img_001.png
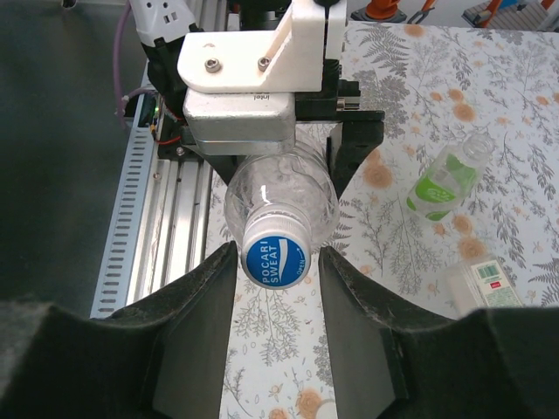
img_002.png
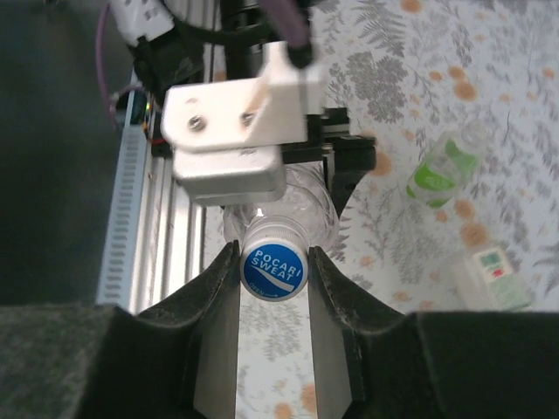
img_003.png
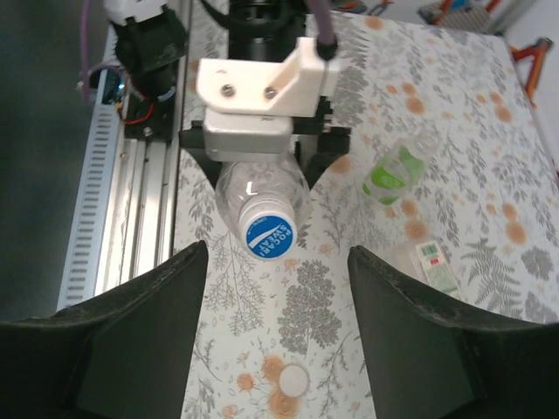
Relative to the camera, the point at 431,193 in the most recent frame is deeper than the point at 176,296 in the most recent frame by 19.2 inches.
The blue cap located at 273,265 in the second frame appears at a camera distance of 4.5 inches.
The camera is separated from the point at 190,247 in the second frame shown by 18.4 inches.
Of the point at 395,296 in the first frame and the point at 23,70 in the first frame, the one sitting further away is the point at 23,70 in the first frame.
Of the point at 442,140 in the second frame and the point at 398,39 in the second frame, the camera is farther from the point at 398,39 in the second frame.
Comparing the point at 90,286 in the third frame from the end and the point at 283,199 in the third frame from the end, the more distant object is the point at 90,286 in the third frame from the end.
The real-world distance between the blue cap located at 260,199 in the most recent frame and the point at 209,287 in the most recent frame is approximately 12.1 inches.
